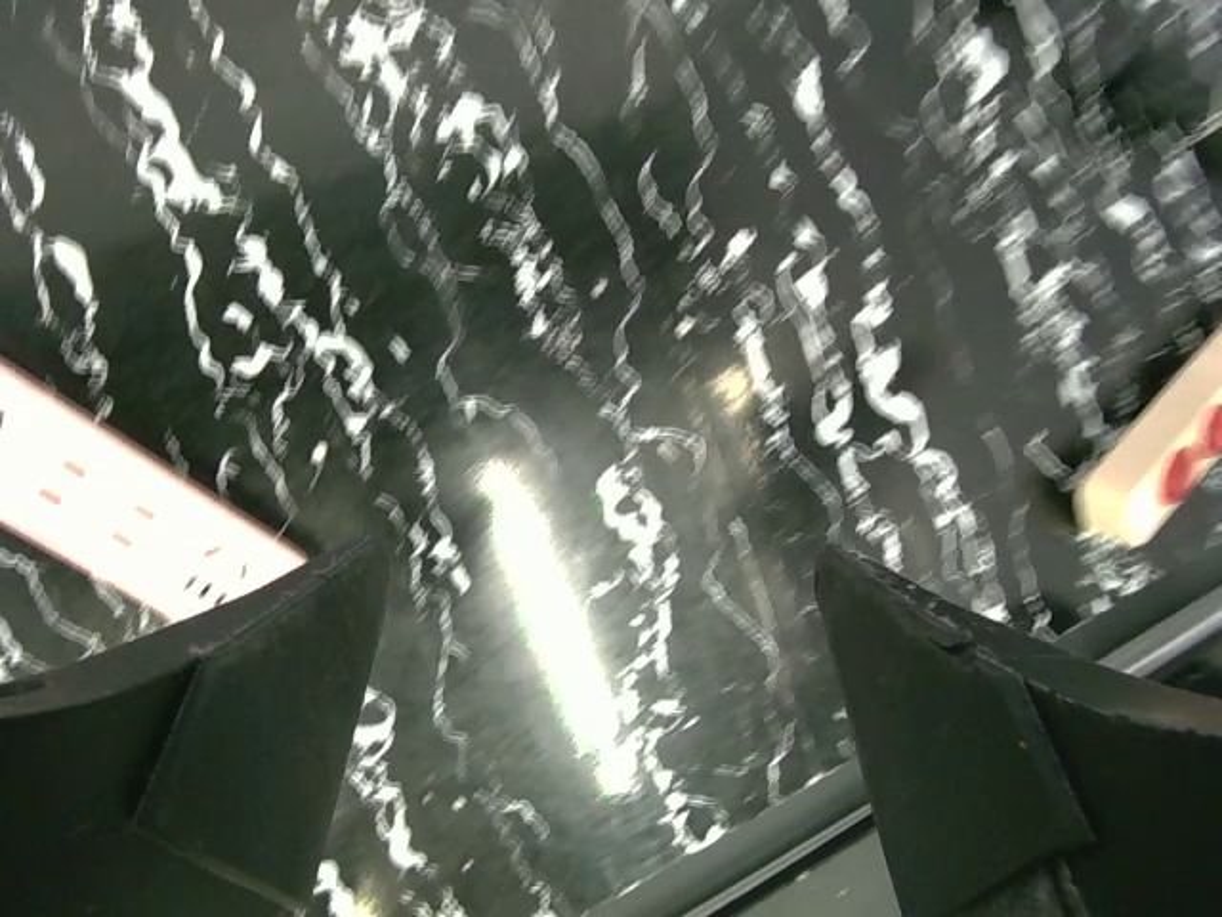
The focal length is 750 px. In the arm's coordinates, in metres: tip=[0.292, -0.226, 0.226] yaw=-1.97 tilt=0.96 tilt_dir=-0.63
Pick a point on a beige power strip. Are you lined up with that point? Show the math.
Beige power strip: at (86, 495)
Going straight down, the gripper lands at: (468, 527)
Error right in the image ≈ -0.147 m
Error up in the image ≈ 0.013 m
Image right, in the arm's axes = (cos(yaw), sin(yaw)) = (cos(-1.97), sin(-1.97)) = (-0.389, -0.921)
Image up, in the arm's axes = (-sin(yaw), cos(yaw)) = (0.921, -0.389)
Move = error right × image right + error up × image up = -0.147 × (-0.389, -0.921) + 0.013 × (0.921, -0.389) = (0.069, 0.130) m
Goal = tip + move = (0.292, -0.226) + (0.069, 0.130) = (0.361, -0.096) m
Length of the move = √(0.069² + 0.130²) = 0.147 m
Lined up (within 0.02 m)? 0.147 ≥ 0.02, so no
